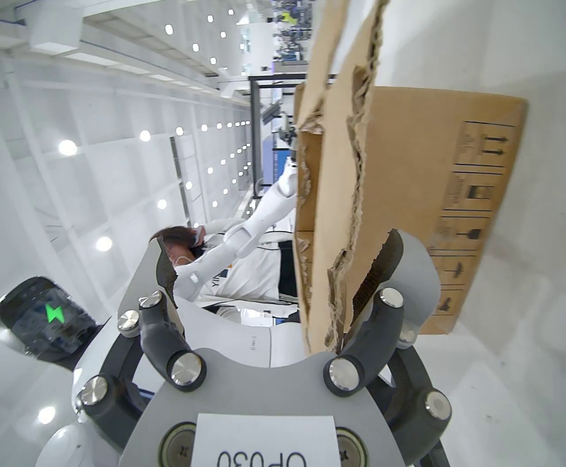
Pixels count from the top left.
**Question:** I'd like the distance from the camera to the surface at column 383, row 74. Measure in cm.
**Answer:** Approximately 39.4 cm.

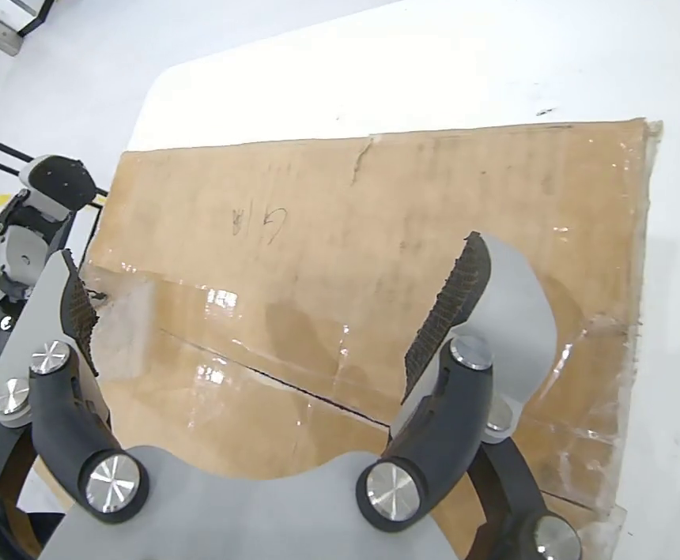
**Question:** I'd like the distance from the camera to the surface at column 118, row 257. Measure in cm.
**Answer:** Approximately 24.5 cm.

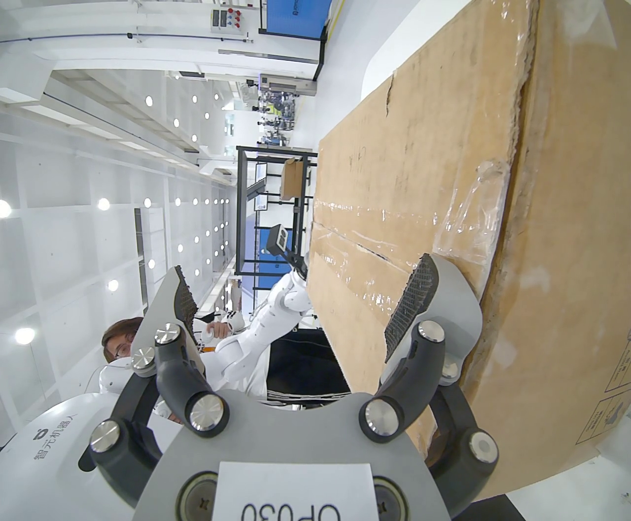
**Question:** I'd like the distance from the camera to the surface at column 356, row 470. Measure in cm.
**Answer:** Approximately 4.7 cm.

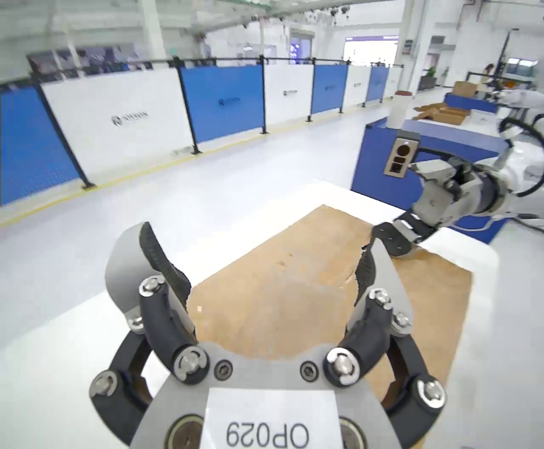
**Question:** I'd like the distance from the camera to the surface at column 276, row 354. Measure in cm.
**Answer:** Approximately 18.1 cm.

